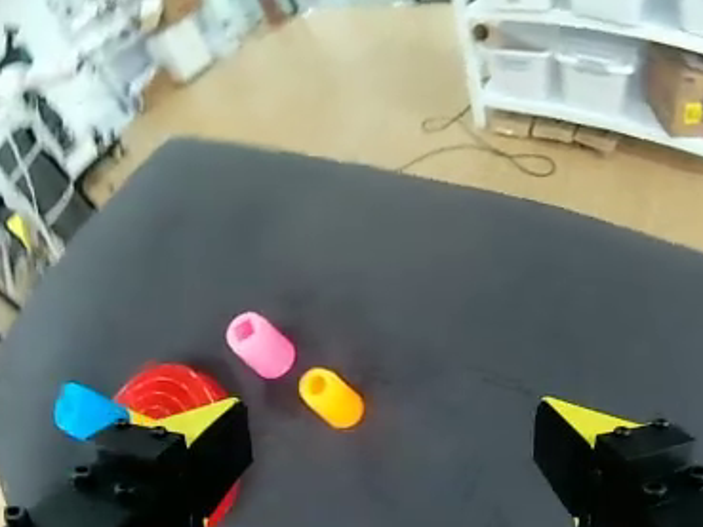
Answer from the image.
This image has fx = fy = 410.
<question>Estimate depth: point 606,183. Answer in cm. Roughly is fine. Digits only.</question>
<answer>120</answer>
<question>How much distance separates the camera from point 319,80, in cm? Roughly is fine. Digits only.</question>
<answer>236</answer>
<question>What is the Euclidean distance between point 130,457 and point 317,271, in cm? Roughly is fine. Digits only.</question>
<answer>33</answer>
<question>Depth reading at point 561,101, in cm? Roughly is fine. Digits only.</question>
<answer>128</answer>
